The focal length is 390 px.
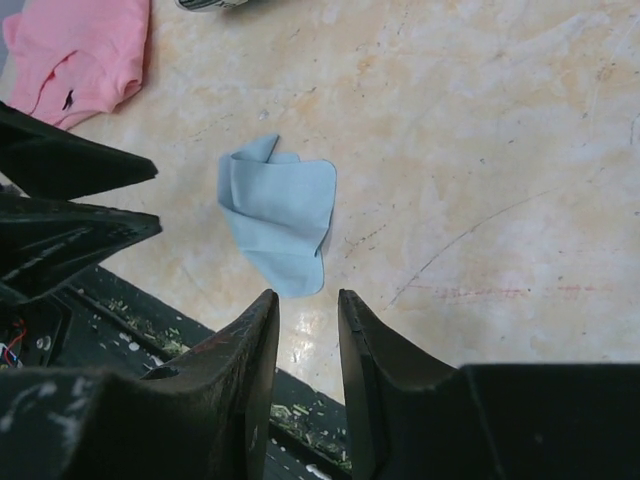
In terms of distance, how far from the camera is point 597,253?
0.18 meters

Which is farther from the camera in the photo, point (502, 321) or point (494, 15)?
point (494, 15)

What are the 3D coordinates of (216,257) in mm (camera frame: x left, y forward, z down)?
(78, 297, 11)

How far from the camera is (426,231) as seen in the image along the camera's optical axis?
0.726ft

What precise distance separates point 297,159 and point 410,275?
0.374ft

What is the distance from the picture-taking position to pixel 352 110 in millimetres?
258

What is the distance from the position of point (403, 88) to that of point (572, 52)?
8.9cm

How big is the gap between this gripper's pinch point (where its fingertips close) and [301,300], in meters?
0.11

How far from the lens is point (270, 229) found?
0.26m

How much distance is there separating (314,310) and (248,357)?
0.540 feet

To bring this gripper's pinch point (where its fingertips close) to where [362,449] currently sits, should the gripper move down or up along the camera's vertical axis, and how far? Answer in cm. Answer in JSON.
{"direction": "down", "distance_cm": 2.5}

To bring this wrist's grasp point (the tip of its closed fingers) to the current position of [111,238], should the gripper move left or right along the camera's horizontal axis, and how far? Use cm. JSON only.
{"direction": "left", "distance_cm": 11.1}

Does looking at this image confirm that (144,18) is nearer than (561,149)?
No

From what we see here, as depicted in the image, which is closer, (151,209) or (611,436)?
(611,436)

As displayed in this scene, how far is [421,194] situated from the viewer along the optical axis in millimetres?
226

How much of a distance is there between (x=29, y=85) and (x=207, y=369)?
548 millimetres

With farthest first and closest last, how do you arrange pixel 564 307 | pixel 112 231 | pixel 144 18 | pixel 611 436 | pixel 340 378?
pixel 144 18 > pixel 340 378 > pixel 112 231 > pixel 564 307 > pixel 611 436

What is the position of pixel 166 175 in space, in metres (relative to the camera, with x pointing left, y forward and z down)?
(0.134, 0.341, -0.059)

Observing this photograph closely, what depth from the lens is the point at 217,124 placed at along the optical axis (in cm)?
31.9

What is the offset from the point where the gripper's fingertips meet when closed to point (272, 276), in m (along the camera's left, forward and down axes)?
(0.028, 0.111, 0.002)

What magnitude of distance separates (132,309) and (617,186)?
1.217 feet

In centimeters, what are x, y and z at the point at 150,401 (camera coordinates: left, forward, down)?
(1.8, 4.1, 1.7)

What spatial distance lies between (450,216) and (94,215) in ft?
0.62

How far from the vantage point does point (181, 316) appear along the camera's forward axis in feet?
1.07

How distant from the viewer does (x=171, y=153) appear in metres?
0.34

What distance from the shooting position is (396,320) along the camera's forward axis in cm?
22.2

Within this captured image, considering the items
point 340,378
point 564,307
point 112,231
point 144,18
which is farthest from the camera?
point 144,18
